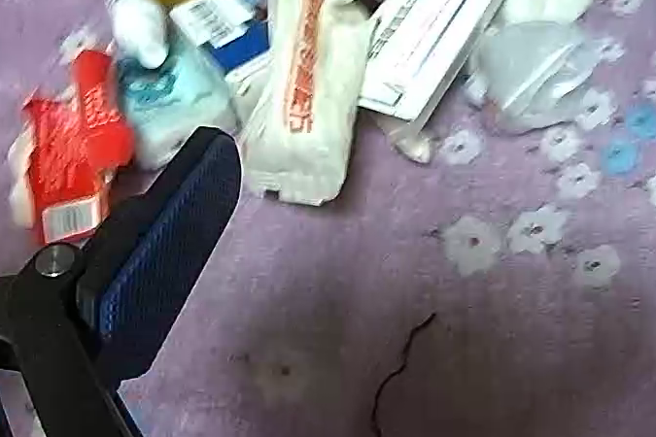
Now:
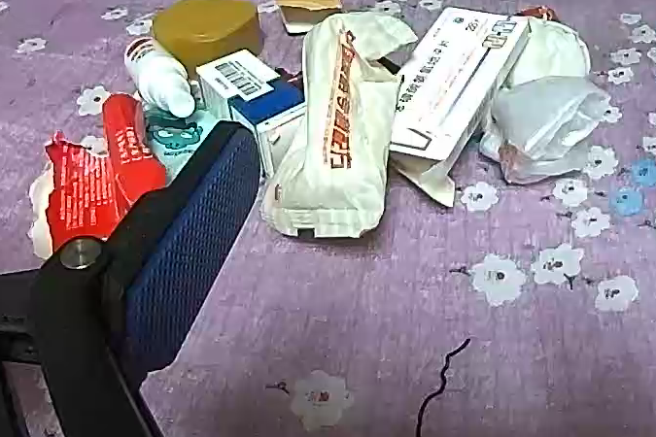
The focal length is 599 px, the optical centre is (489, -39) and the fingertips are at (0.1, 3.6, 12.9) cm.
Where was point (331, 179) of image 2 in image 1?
[291, 143]
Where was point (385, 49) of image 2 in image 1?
out of view
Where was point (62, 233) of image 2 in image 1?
[41, 197]
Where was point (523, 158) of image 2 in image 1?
[505, 112]
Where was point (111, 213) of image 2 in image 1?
[87, 174]
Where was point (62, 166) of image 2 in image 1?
[41, 125]
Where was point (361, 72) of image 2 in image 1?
[330, 17]
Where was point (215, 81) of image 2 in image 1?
[188, 25]
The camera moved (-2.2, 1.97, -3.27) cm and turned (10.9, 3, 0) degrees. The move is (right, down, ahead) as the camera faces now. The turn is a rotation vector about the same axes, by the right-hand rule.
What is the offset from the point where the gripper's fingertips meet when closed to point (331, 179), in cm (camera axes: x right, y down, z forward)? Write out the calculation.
In image 1: (291, 143)
Lens distortion: large, but it has little effect on this depth
Without the rotation = (291, 143) rotated by (-10.9, -3, 0) degrees = (237, 282)
Disparity in y = 282 - 179 = 103 px
Pixels from centre = 282 - (-39) = 321 px
Depth = (focal length * move down - pixels from centre * move ahead) / disparity = (599 * 1.97 - 321 * (-3.27)) / 103 = (1180.03 - (-1049.67)) / 103 = 2229.7 / 103 = 21.6 cm
Right of the camera: about -6.2 cm
Down from the camera: about 8.5 cm
From the fingertips = (right, down, depth) - fingertips = (-6.2, 8.5, 21.6) - (0.1, 3.6, 12.9) = (-6.3, 4.9, 8.7) cm
Between the fingers? no
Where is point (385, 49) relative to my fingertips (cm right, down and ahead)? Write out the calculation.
In image 1: out of view, so can't triangulate
Estimated depth: about 28.0 cm
Right of the camera = (x - centre x) * depth / focal length = (385 - 489) * 28.0 / 599 = -4.9 cm
Down from the camera = (y - centre y) * depth / focal length = (49 - (-39)) * 28.0 / 599 = 4.1 cm
From the fingertips = (right, down, depth) - fingertips = (-4.9, 4.1, 28.0) - (0.1, 3.6, 12.9) = (-5.0, 0.5, 15.1) cm
Between the fingers? no
